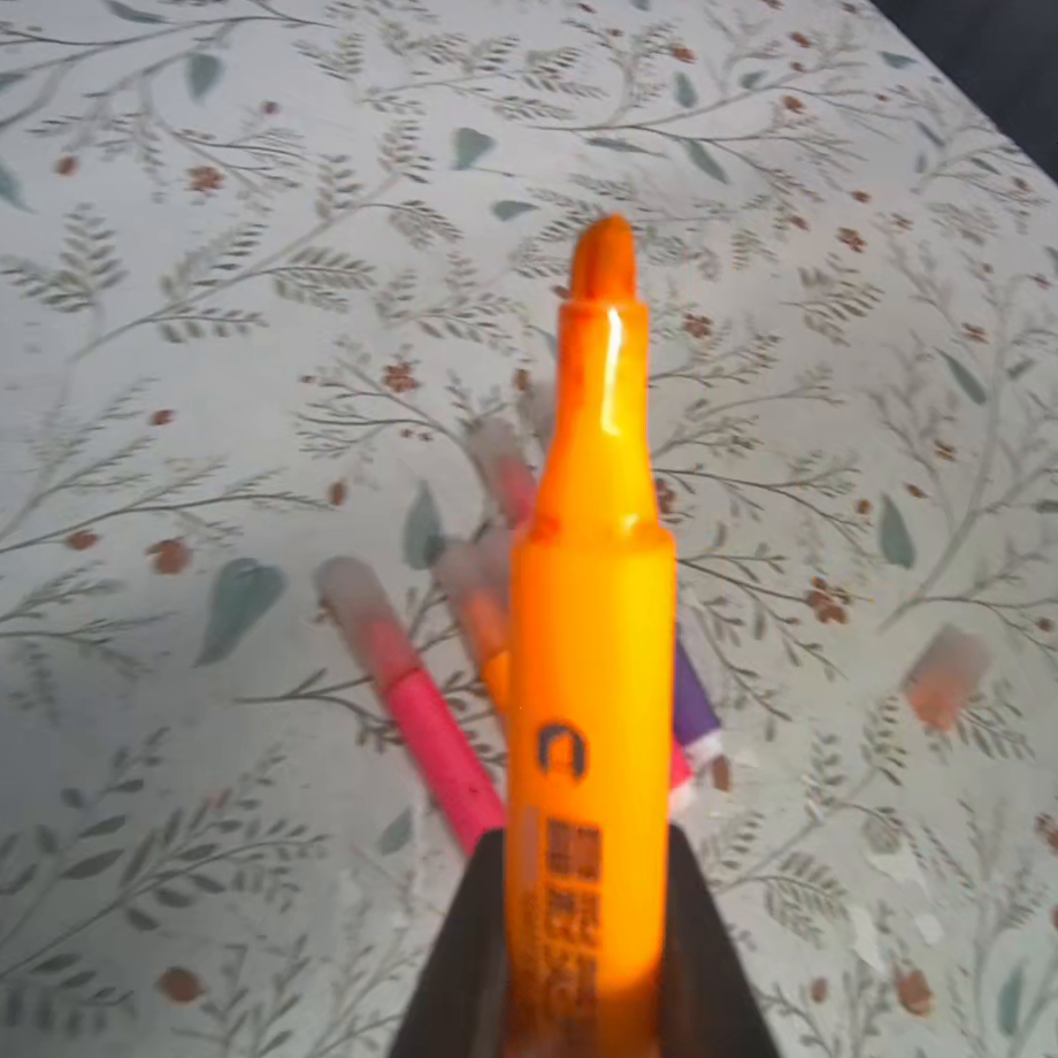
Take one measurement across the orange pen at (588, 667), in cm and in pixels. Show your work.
Physical size ≈ 1.4 cm
Edge pixels: (513, 666), (672, 670)
Apparent size = √((672 - 513)² + (670 - 666)²) = 159 px
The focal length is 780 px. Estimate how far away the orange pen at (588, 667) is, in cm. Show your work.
Depth = focal length × physical size / apparent size = 780 × 1.4 / 159 = 6.9 cm
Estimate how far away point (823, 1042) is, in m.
0.220
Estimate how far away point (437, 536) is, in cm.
26.3
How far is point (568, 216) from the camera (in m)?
0.362
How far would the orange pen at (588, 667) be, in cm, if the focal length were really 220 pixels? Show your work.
Depth = focal length × physical size / apparent size = 220 × 1.4 / 159 = 1.9 cm
